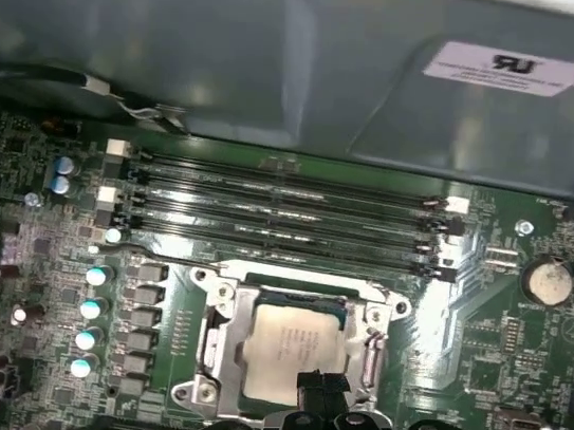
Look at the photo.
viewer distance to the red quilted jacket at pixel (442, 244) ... No red quilted jacket in this image
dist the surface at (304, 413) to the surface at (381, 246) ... 10cm
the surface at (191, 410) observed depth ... 19cm
